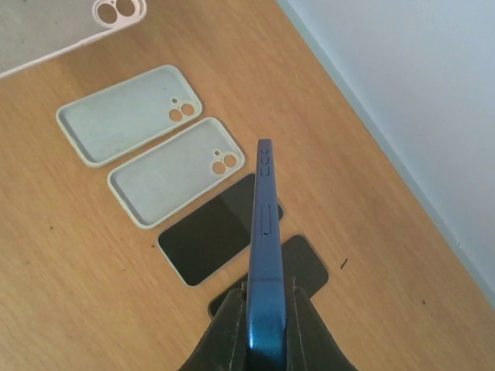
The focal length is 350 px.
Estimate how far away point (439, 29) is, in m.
0.409
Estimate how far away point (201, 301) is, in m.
0.378
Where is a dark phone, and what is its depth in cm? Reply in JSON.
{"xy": [205, 239], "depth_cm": 39.1}
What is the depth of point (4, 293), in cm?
31.5
